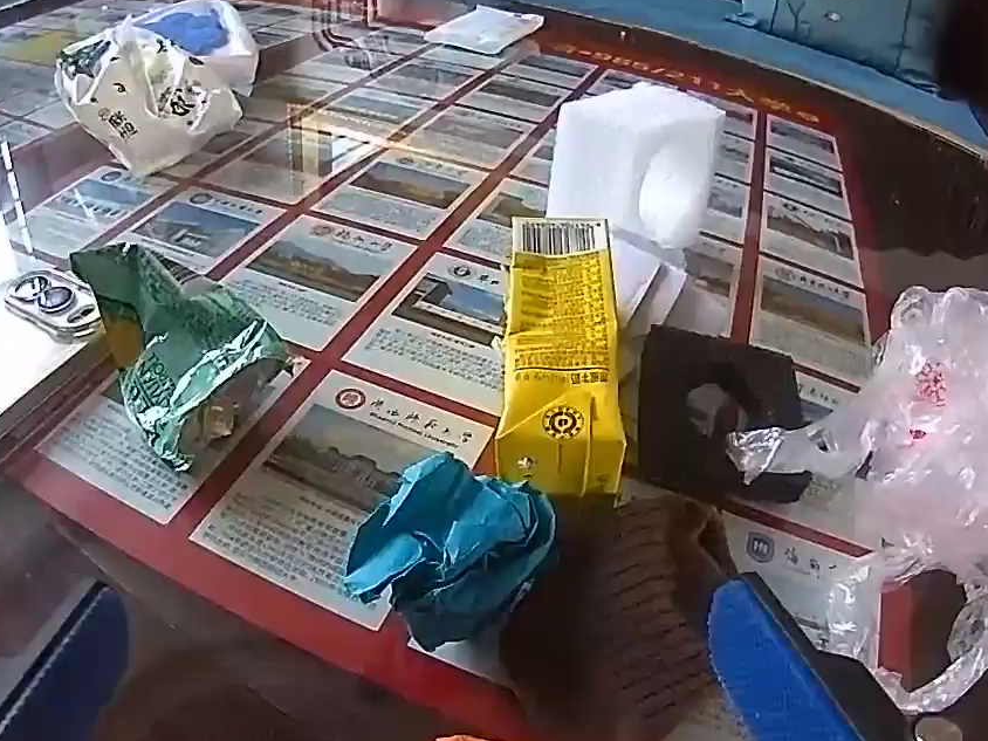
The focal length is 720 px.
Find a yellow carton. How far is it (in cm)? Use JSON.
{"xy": [558, 363], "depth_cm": 21.9}
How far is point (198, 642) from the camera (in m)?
0.201
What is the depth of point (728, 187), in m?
0.455
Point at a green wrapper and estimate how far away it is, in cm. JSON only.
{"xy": [184, 351], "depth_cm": 25.2}
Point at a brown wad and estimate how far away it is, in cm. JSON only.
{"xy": [617, 621], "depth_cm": 18.4}
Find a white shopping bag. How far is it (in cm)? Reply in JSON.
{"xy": [149, 94], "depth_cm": 42.0}
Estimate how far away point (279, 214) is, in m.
0.387
